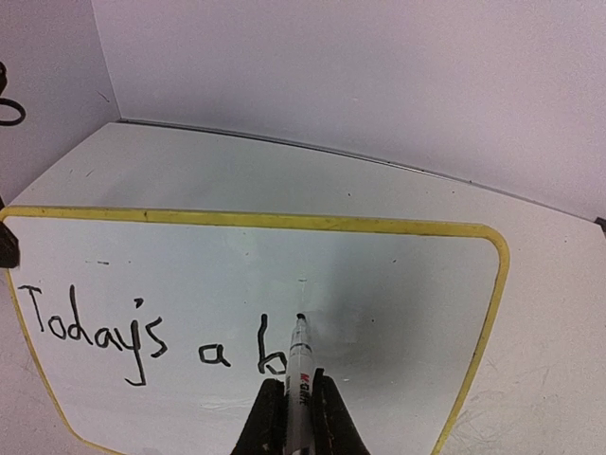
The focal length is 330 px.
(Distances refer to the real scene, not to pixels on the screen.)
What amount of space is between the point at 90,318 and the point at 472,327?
8.25 inches

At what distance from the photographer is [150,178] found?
0.520 m

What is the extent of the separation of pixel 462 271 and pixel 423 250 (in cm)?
2.4

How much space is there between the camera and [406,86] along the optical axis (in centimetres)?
46.6

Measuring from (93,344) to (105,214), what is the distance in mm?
86

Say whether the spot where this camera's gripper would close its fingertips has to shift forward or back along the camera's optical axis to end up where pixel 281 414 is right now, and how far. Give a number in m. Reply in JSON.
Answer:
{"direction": "back", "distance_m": 0.018}

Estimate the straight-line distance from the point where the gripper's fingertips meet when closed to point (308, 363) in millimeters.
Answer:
12

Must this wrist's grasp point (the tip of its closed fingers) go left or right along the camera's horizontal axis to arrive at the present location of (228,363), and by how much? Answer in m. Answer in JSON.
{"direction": "left", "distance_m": 0.038}

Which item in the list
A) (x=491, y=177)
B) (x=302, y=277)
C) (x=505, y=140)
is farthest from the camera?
(x=491, y=177)

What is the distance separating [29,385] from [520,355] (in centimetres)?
55.0

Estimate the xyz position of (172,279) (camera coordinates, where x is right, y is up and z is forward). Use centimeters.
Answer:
(-5.8, -2.4, 14.6)

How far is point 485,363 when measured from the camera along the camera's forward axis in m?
0.280

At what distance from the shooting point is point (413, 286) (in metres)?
0.143

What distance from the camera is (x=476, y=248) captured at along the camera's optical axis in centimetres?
13.7

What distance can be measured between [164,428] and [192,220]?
0.153m

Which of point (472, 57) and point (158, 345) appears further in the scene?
point (472, 57)

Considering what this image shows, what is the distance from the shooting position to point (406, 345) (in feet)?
0.499

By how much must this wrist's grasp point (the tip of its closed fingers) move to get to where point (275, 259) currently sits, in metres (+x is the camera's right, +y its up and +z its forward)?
(-0.011, 0.038, 0.048)

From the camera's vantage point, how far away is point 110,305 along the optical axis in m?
0.153

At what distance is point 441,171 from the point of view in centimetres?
54.0

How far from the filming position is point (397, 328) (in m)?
0.149

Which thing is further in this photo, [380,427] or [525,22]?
[525,22]

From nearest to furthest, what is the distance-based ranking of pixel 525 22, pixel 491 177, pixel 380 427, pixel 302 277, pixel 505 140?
pixel 302 277, pixel 380 427, pixel 525 22, pixel 505 140, pixel 491 177

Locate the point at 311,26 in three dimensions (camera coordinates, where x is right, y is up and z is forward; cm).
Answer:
(2.6, 32.3, 45.5)

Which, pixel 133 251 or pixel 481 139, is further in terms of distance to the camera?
pixel 481 139

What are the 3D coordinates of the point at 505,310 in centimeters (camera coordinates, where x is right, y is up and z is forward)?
(24.6, -9.7, 32.2)

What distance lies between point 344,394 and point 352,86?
478 mm
